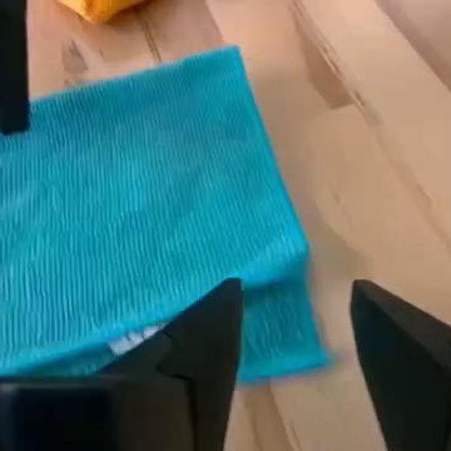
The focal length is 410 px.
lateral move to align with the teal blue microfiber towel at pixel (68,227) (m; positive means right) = -0.092
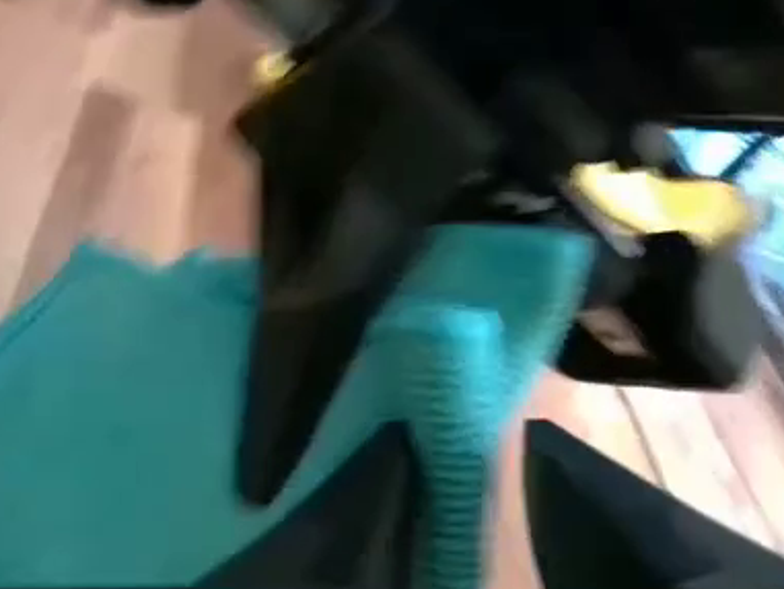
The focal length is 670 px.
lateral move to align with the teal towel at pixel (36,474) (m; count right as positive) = -0.097
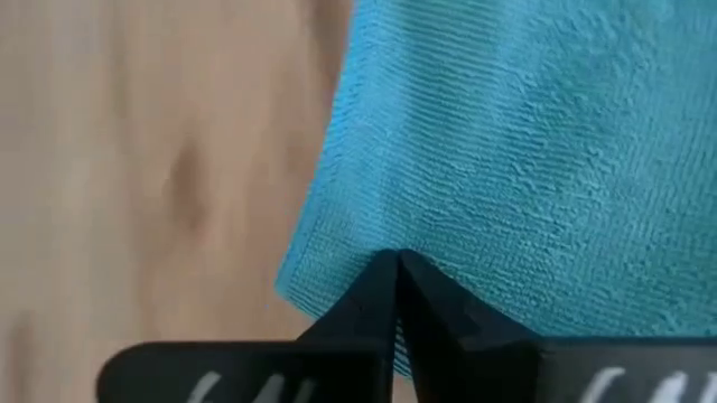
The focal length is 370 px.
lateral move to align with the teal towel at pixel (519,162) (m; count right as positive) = +0.035
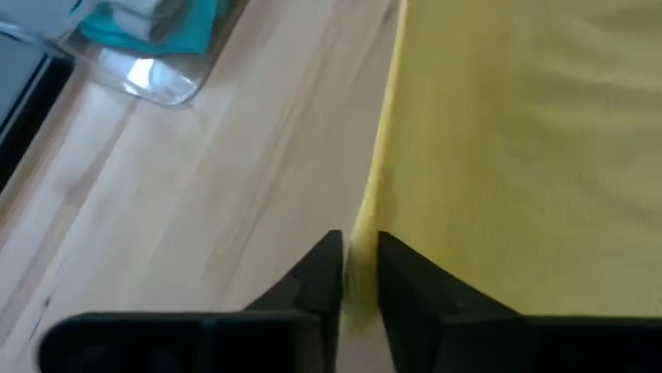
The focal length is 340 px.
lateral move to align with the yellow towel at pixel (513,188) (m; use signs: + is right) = +0.090
